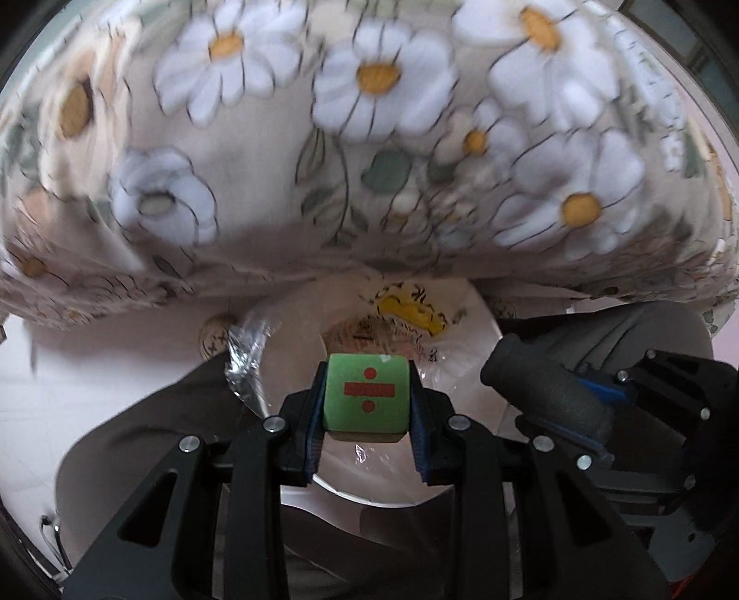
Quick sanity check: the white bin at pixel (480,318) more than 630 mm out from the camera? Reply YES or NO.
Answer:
NO
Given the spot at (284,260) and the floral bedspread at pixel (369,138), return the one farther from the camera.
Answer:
spot at (284,260)
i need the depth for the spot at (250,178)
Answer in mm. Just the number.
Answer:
80
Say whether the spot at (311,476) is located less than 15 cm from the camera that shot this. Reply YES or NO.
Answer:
YES
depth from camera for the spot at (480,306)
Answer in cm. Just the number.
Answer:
27.5
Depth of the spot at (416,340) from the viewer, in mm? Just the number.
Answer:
471
